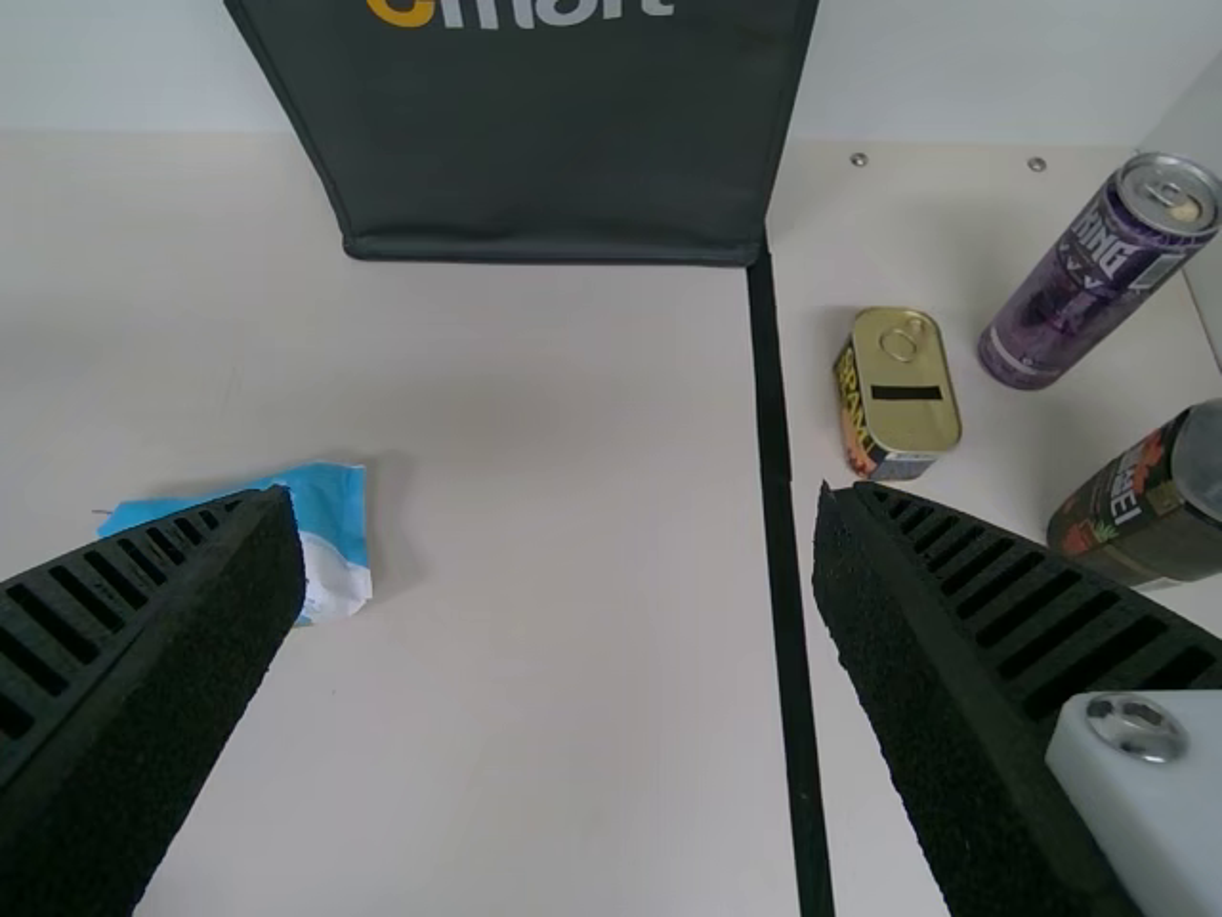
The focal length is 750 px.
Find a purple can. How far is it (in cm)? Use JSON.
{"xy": [1152, 214], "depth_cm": 37.2}
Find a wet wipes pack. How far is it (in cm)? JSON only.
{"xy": [329, 491], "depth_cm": 42.7}
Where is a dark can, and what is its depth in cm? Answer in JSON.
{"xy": [1142, 524], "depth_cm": 37.1}
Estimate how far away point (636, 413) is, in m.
0.489
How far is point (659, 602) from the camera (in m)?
0.438
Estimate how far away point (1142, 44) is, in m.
0.522
